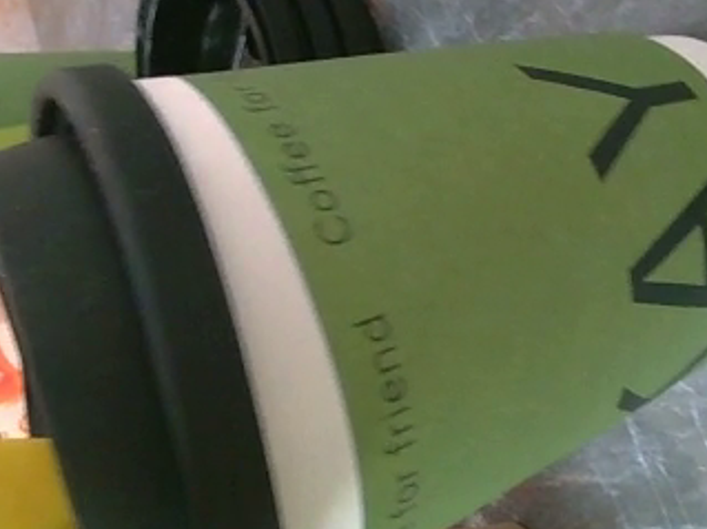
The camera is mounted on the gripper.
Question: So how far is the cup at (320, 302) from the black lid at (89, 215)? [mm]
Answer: I get 28 mm.

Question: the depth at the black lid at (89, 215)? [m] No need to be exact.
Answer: I'd estimate 0.10 m.

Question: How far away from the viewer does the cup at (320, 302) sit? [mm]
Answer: The camera is 99 mm from the cup at (320, 302).

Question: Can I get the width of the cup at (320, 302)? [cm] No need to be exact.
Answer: 7 cm

